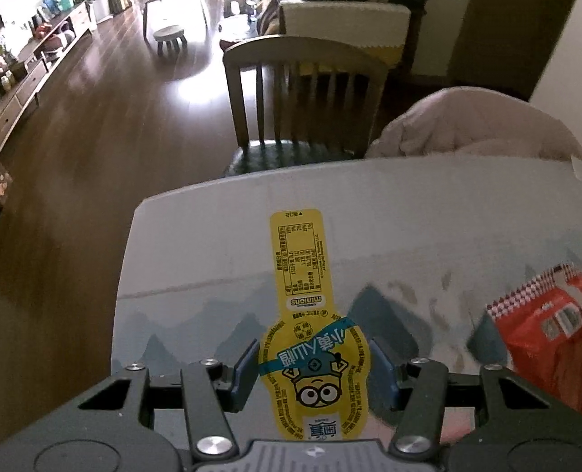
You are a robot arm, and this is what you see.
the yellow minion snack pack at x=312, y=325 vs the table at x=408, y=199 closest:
the yellow minion snack pack
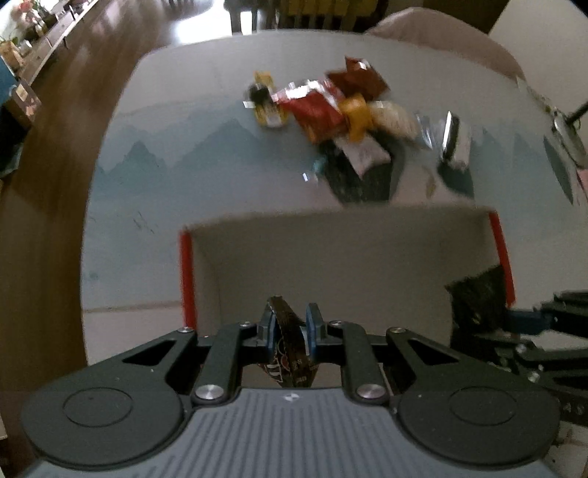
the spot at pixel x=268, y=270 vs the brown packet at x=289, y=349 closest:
the brown packet at x=289, y=349
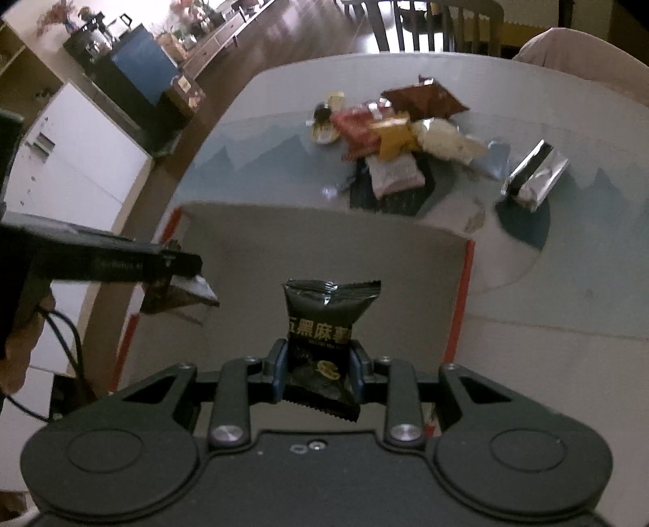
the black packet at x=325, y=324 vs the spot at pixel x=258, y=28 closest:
the black packet at x=325, y=324
